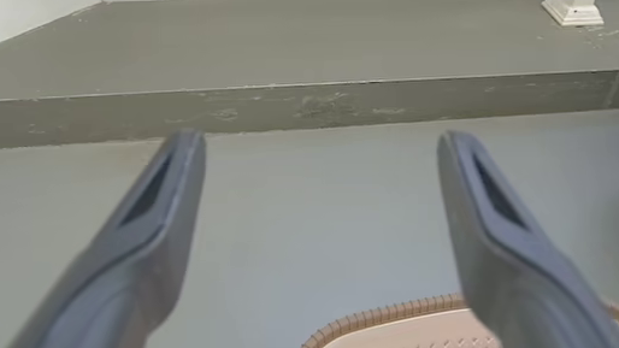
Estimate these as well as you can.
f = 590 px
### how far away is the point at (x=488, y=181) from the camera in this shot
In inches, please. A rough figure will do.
approximately 4 inches

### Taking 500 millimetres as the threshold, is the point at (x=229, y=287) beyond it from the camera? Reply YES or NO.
YES

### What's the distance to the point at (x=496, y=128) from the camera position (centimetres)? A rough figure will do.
approximately 83 centimetres

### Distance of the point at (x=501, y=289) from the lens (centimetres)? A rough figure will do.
approximately 8 centimetres

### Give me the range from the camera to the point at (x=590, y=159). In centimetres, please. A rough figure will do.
approximately 79 centimetres

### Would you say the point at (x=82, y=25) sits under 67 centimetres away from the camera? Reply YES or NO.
NO

